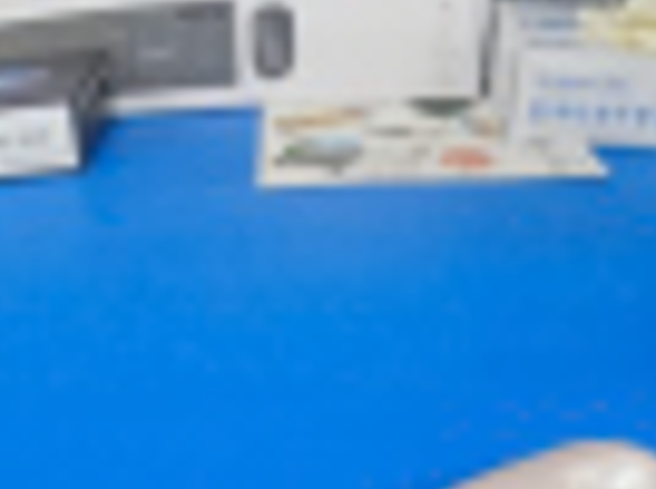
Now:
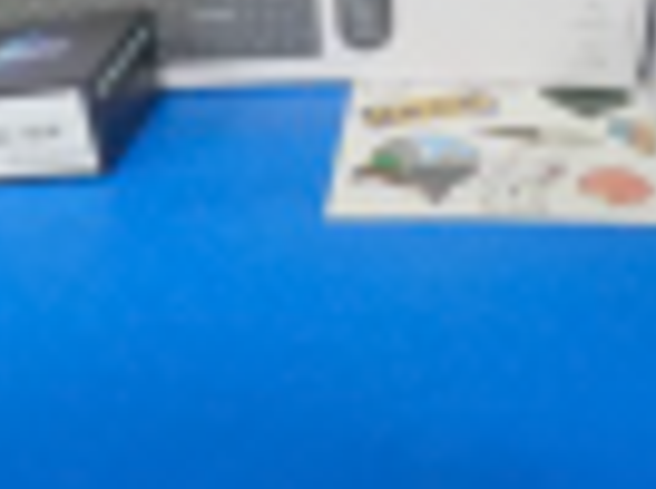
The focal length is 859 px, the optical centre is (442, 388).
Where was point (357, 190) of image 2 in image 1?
[277, 170]
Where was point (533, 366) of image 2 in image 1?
[417, 260]
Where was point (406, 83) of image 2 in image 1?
[306, 101]
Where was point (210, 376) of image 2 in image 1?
[192, 279]
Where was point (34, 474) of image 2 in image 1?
[72, 342]
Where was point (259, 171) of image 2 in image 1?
[202, 163]
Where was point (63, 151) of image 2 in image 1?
[49, 153]
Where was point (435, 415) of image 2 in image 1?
[353, 288]
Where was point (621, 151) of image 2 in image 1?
[470, 137]
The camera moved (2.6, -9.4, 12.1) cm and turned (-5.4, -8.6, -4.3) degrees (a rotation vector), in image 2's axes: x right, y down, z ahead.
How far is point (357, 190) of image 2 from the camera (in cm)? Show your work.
In image 1: (277, 170)
Lens distortion: too large to triangulate
Depth ~ 37.0 cm
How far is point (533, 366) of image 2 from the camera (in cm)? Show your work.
In image 1: (417, 260)
Lens distortion: small
Without the rotation = (417, 260) rotated by (5.4, 8.6, 4.3) degrees = (560, 178)
Disparity in y = 178 - 366 = -188 px
Pixels from centre = 178 - 388 = -210 px
Depth = (focal length * move down - pixels from centre * move ahead) / disparity = (859 * (-9.4) - (-210) * 12.1) / (-188) = (-8074.6 - (-2541)) / (-188) = -5533.6 / (-188) = 29.4 cm
